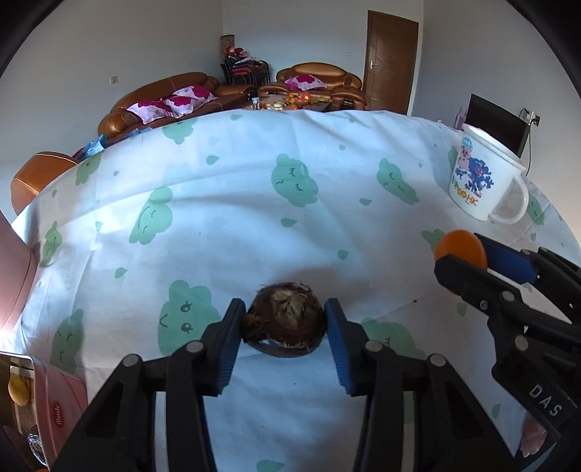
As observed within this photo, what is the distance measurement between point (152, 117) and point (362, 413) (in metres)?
2.339

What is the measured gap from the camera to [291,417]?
0.297 feet

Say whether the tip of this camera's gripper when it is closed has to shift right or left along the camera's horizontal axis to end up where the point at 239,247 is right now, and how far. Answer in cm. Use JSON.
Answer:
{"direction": "left", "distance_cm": 3.4}

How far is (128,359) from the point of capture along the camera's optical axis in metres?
0.060

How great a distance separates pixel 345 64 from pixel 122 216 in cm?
416.6

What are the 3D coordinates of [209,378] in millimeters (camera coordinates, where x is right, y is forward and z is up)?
(-26, 65, -46)

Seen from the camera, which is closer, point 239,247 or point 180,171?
point 239,247

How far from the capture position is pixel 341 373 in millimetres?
77

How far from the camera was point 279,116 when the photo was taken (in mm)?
220

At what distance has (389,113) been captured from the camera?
24.9 centimetres

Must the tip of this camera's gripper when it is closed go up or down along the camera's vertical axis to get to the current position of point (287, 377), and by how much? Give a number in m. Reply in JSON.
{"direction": "down", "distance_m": 0.035}

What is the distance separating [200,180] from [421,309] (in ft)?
0.732

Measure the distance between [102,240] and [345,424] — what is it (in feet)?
0.848

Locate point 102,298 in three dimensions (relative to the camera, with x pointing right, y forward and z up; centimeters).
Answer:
(-14.7, 13.2, -4.1)

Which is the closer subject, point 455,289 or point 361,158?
point 455,289

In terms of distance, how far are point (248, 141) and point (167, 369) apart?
21.9 cm

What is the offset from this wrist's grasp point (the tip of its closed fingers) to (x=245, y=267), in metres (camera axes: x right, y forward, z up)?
(-0.027, 0.024, 0.022)

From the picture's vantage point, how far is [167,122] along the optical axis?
1543 mm

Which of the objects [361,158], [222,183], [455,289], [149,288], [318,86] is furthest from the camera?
[318,86]

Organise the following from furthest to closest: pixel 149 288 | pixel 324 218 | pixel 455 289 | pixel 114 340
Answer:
pixel 324 218 → pixel 149 288 → pixel 114 340 → pixel 455 289

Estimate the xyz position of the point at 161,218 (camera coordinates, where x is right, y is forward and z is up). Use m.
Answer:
(-0.115, 0.184, 0.028)

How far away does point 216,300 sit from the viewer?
0.136m

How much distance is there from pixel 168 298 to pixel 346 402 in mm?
130

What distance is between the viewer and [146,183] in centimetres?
19.5

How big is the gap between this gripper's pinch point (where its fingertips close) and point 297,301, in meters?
0.025

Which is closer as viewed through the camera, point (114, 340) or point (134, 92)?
point (114, 340)

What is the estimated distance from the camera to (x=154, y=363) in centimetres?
6.7
